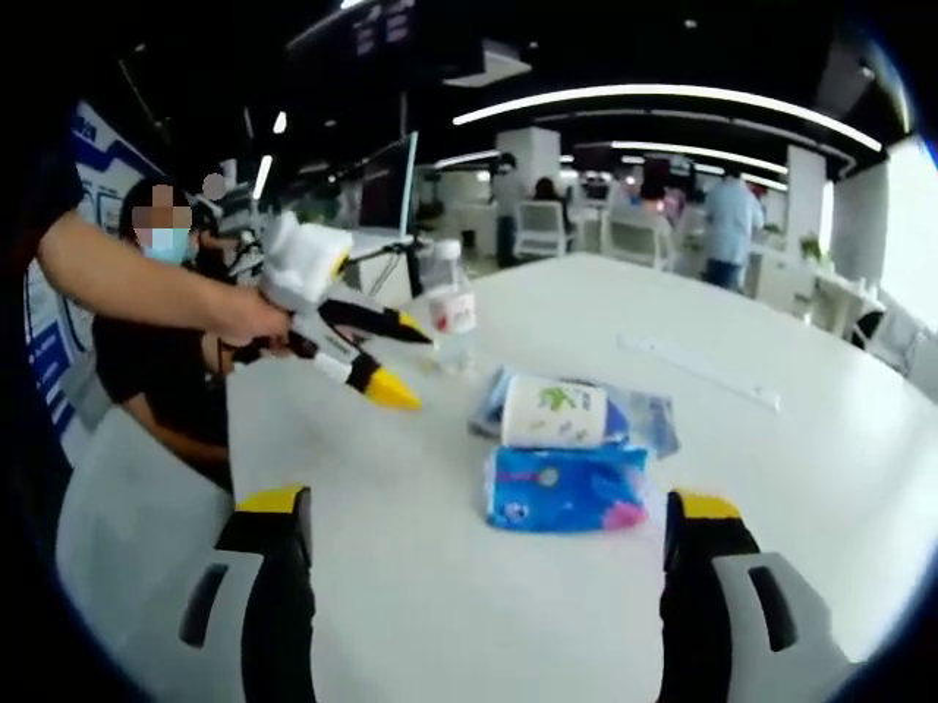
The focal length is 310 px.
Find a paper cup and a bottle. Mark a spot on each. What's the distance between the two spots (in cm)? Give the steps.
Paper cup: pixel (548, 413), depth ~ 23.6 cm
Bottle: pixel (450, 296), depth ~ 37.8 cm
Difference across the image ~ 14.9 cm
Depth difference = 37.8 - 23.6 = 14.2 cm
Straight-line distance = sqrt(difference across the image**2 + depth difference**2) = sqrt(14.9**2 + 14.2**2) = 20.6 cm
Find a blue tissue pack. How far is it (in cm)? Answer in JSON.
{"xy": [538, 489], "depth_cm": 24.3}
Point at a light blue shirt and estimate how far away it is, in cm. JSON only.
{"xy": [727, 213], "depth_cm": 165.3}
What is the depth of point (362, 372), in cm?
24.0
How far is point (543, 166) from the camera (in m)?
4.232
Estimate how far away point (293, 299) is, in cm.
21.8
